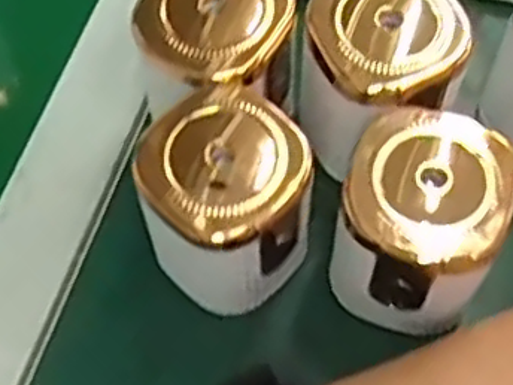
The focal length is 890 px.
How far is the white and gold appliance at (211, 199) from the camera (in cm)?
32.0
